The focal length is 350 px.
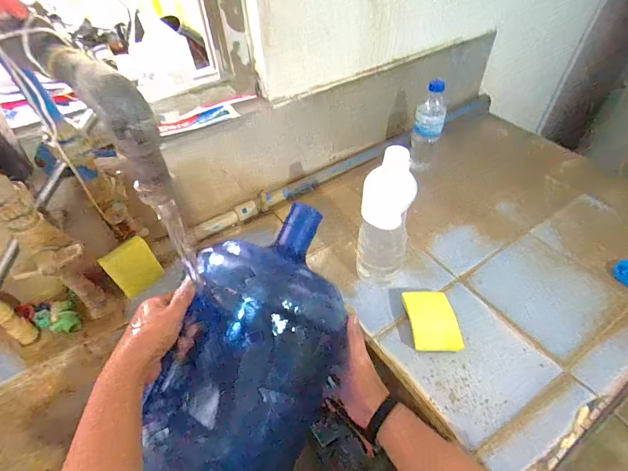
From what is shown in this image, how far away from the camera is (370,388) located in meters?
0.450

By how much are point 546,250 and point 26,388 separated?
3.084ft

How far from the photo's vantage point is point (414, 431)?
0.411 metres

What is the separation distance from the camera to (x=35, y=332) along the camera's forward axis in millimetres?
577

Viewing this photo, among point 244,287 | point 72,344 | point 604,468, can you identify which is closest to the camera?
point 244,287

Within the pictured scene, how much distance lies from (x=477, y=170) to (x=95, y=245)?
1084 millimetres

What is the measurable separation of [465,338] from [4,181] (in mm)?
646

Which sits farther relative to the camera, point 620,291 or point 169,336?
point 620,291

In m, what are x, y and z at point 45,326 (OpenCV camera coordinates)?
(-0.447, 0.151, 0.585)

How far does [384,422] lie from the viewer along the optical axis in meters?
0.434

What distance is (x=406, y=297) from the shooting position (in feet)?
1.883

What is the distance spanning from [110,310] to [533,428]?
2.187 ft

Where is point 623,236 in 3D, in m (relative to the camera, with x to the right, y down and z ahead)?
(0.919, 0.002, 1.041)

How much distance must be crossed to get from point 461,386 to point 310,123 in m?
0.555

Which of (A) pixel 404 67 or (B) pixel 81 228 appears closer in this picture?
(B) pixel 81 228

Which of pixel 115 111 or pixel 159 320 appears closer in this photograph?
pixel 115 111

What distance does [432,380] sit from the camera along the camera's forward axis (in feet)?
1.688

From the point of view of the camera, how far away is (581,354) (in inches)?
23.51

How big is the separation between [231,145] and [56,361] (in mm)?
461

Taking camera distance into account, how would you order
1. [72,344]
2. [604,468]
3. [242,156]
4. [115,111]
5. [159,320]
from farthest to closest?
[604,468] → [242,156] → [72,344] → [159,320] → [115,111]

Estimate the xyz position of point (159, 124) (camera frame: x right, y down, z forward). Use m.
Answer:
(-0.261, -0.189, 0.595)

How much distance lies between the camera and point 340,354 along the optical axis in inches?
18.33

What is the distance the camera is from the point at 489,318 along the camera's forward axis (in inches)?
22.41
